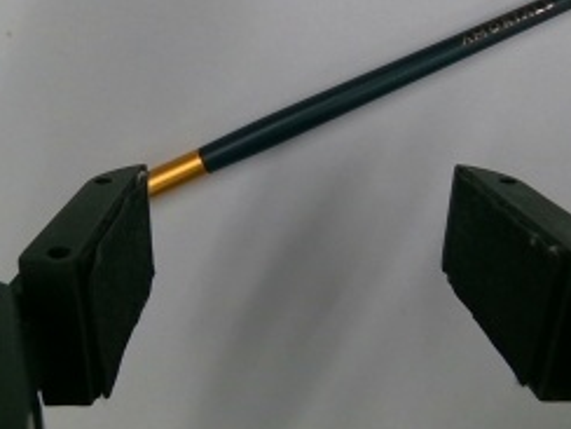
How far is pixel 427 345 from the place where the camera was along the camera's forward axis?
0.482ft

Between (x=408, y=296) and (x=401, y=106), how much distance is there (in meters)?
0.053

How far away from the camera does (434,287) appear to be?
14.4cm

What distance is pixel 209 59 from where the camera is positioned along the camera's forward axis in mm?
133

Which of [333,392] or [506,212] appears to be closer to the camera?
[506,212]

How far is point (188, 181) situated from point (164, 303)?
36 mm

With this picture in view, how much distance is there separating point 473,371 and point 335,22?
105 millimetres

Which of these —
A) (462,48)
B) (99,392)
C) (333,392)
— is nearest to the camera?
(99,392)

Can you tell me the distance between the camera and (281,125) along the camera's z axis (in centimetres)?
13.2

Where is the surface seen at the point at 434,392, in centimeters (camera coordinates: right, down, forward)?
(4.3, 5.2, 15.0)

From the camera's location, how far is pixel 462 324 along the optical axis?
0.146 meters

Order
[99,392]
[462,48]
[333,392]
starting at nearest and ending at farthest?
1. [99,392]
2. [462,48]
3. [333,392]

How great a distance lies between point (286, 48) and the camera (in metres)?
0.132

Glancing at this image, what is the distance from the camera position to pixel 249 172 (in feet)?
0.454

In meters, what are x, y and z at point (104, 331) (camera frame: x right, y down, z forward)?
(-0.027, 0.018, 0.075)

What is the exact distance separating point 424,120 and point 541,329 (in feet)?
0.237

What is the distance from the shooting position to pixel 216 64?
133 mm

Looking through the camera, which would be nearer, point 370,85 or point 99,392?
point 99,392

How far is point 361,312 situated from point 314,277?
0.055 feet

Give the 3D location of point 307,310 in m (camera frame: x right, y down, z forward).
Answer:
(0.006, 0.027, 0.146)

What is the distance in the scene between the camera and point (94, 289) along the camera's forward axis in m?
0.073

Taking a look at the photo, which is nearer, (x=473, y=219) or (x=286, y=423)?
(x=473, y=219)

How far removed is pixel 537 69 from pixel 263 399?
0.119m
